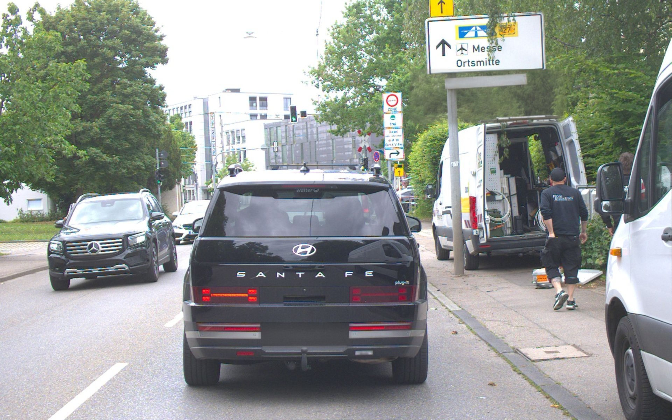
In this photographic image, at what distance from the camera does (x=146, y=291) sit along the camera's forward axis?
19.2 metres

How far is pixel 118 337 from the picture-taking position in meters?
13.0

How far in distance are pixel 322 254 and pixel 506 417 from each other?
1.67 metres

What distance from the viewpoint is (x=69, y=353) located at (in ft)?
38.0

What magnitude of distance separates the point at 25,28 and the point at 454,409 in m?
26.4

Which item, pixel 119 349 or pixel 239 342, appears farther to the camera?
pixel 119 349

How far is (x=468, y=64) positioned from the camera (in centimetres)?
2050

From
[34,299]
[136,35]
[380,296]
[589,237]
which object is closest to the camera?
[380,296]

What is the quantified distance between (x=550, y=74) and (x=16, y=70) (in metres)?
17.4

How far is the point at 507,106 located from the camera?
2044cm

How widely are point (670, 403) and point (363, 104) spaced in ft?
172

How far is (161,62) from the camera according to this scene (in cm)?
5665

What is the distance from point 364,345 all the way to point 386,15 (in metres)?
55.6

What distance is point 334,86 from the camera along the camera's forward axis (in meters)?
59.3

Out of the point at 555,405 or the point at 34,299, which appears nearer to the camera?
the point at 555,405

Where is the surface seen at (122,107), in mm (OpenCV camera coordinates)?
(-9798, -4495, 55563)

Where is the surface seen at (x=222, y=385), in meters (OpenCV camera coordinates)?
(-0.83, 1.34, 9.02)

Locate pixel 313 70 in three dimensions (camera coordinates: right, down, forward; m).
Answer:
(-1.02, -6.72, 59.79)

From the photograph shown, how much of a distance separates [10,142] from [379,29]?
3303cm

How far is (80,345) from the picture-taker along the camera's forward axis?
1227 cm

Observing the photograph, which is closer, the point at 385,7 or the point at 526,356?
the point at 526,356

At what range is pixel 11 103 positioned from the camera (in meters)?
33.8

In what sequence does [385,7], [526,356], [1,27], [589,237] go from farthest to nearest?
[385,7] → [1,27] → [589,237] → [526,356]
